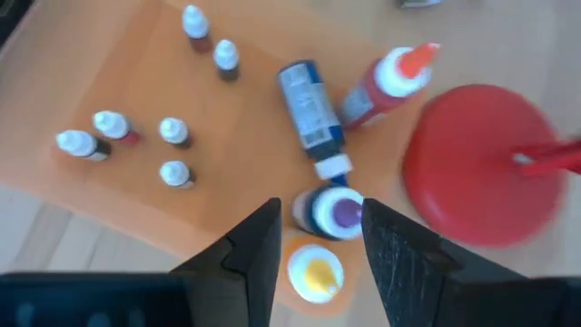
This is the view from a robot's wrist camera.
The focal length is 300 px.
Prompt: With col = int(2 * x / width), which index would the tray seen at column 137, row 194 get, column 1 or column 0?
Response: column 0

Prompt: Which way should the tray seen at column 137, row 194 slide to get closer to the centre of the photo, left or right?
Response: right

